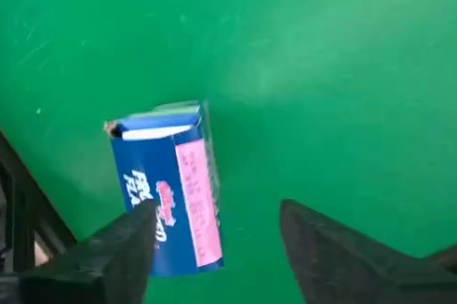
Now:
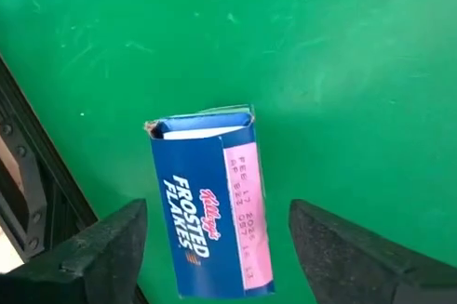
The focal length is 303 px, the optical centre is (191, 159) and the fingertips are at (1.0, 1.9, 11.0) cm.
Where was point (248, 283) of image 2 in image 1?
[200, 260]
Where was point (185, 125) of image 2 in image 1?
[141, 124]
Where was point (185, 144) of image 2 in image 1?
[142, 143]
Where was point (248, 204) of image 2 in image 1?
[198, 193]
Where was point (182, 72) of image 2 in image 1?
[137, 69]
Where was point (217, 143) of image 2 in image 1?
[170, 142]
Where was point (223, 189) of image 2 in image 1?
[177, 181]
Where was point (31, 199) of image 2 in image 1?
out of view
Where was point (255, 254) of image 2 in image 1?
[206, 235]
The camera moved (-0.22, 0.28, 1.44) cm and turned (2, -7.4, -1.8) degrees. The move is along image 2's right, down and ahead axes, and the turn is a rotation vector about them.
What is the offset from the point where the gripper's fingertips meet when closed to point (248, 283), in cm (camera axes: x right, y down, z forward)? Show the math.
Same point in image 1: (200, 260)
Lens distortion: small
Corrected for the turn = (200, 260) rotated by (-2, 7.4, 1.8) degrees = (236, 274)
Disparity in x = 236 - 248 = -12 px
Pixels from centre = 236 - 191 = 45 px
Depth = (focal length * move right - pixels from centre * move ahead) / disparity = (303 * (-0.22) - 45 * 1.44) / (-12) = (-66.66 - 64.8) / (-12) = -131.46 / (-12) = 11.0 cm
Right of the camera = (x - centre x) * depth / focal length = (248 - 191) * 11.0 / 303 = 2.1 cm
Down from the camera = (y - centre y) * depth / focal length = (283 - 159) * 11.0 / 303 = 4.5 cm
Offset = (right, down, depth) - fingertips = (2.1, 4.5, 11.0) - (1.0, 1.9, 11.0) = (1.1, 2.6, 0.0) cm
Between the fingers? no
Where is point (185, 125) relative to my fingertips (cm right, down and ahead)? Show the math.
Same point in image 1: (141, 124)
Lens distortion: small
Corrected for the turn = (141, 124) rotated by (-2, 7.4, 1.8) degrees = (182, 134)
Disparity in y = 134 - 125 = 9 px, too small to triangulate
Depth ≈ 11.2 cm
Right of the camera = (x - centre x) * depth / focal length = (185 - 191) * 11.2 / 303 = -0.2 cm
Down from the camera = (y - centre y) * depth / focal length = (125 - 159) * 11.2 / 303 = -1.3 cm
Offset = (right, down, depth) - fingertips = (-0.2, -1.3, 11.2) - (1.0, 1.9, 11.0) = (-1.2, -3.2, 0.2) cm
Between the fingers? no
